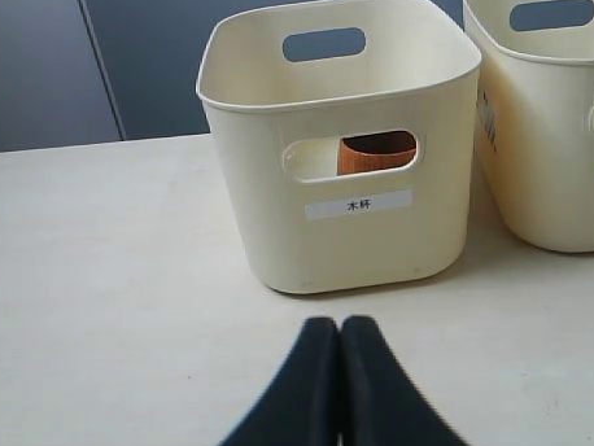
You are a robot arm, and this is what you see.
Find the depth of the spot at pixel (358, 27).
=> 23.9 inches
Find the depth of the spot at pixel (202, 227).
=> 22.3 inches
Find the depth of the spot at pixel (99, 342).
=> 17.8 inches
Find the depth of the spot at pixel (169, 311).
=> 18.6 inches
